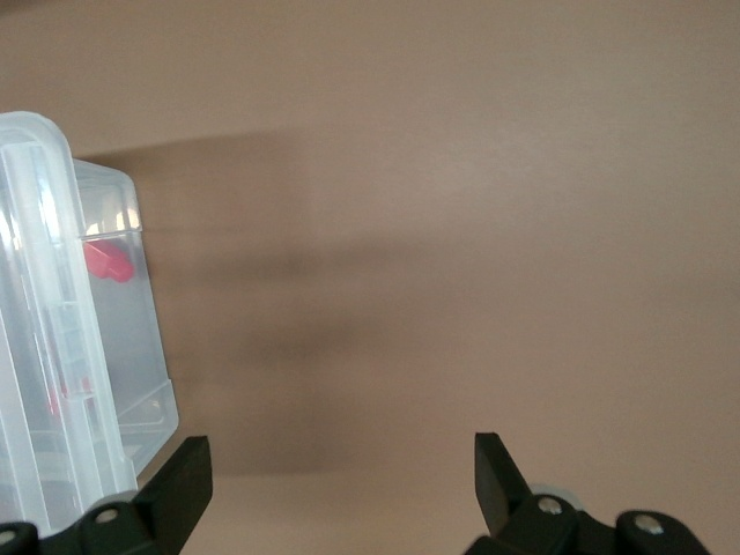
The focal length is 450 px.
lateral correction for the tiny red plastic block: 278 mm left.
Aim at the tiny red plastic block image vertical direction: Up.
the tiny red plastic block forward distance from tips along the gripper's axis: 334 mm.
